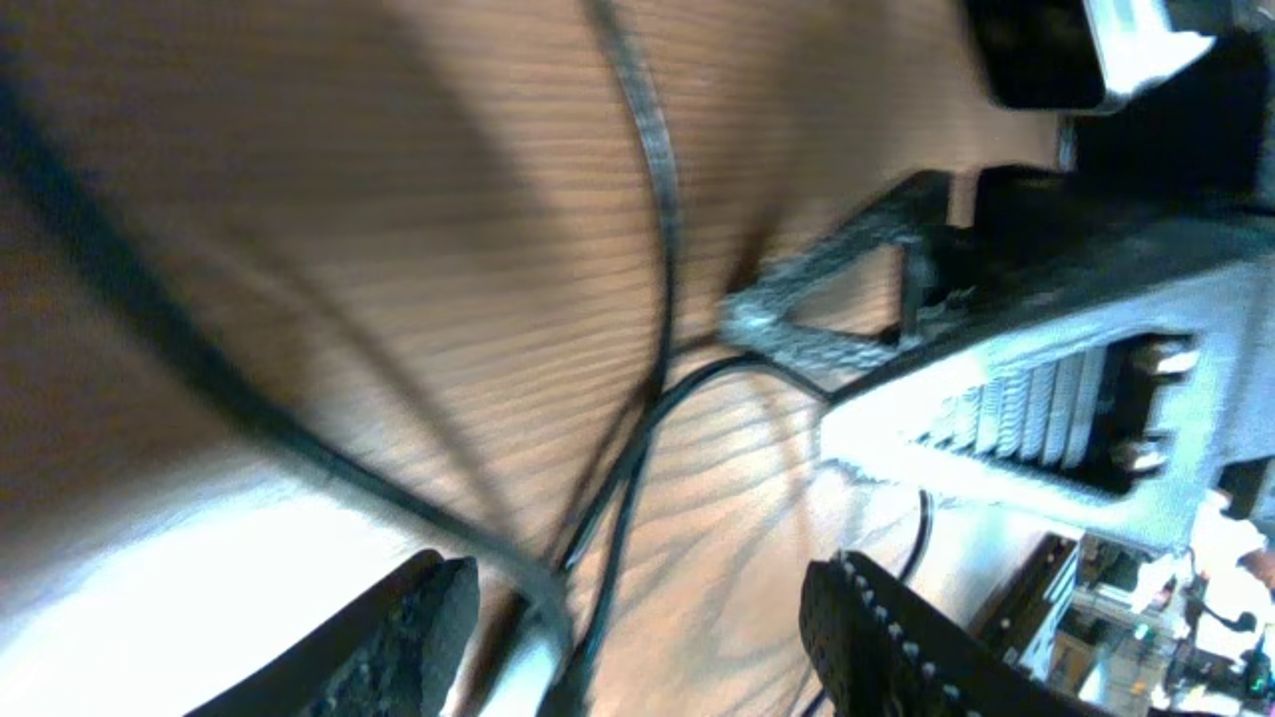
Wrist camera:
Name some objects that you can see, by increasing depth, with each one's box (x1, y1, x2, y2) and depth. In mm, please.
black cable: [0, 58, 572, 653]; 88 mm
black cable: [558, 0, 681, 574]; 148 mm

